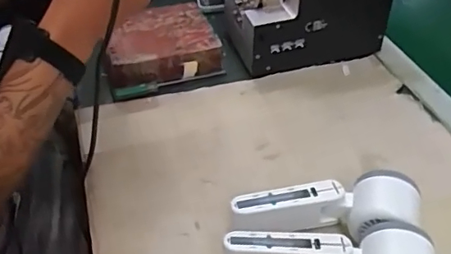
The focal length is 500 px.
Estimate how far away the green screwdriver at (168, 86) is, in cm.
66.2
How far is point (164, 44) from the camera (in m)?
0.677
